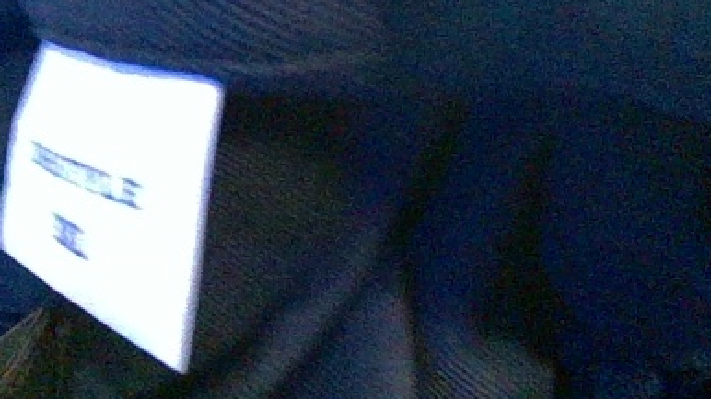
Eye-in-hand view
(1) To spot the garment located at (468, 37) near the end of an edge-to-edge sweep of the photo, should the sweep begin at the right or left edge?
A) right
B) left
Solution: B
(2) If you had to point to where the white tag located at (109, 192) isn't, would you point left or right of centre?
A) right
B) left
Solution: A
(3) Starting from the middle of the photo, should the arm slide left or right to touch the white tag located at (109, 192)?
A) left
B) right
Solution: A
